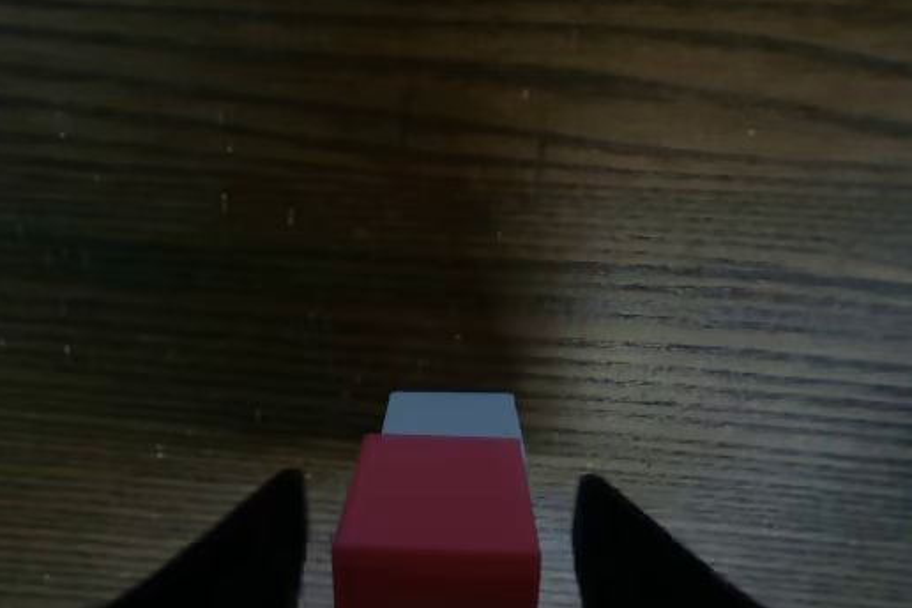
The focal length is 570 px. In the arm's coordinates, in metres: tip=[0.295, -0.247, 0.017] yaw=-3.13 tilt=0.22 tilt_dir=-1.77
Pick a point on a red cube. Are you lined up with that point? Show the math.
Red cube: at (435, 554)
Where the gripper would land: (436, 432)
Offset right in the image ~ 0.000 m
Offset up in the image ~ 0.012 m (measured parallel to the ground, though from here the point appears below the landing spot)
Image right, in the arm's axes = (cos(yaw), sin(yaw)) = (cos(-3.13), sin(-3.13)) = (-1.000, -0.012)
Image up, in the arm's axes = (-sin(yaw), cos(yaw)) = (0.012, -1.000)
Move = offset right * image right + offset up * image up = 0.000 * (-1.000, -0.012) + 0.012 * (0.012, -1.000) = (0.000, -0.012) m
Target = tip + move = (0.295, -0.247) + (0.000, -0.012) = (0.295, -0.259) m
Length of the move = sqrt(0.000**2 + (-0.012)**2) = 0.012 m
Lined up (within 0.02 m)? 0.012 < 0.02, so yes
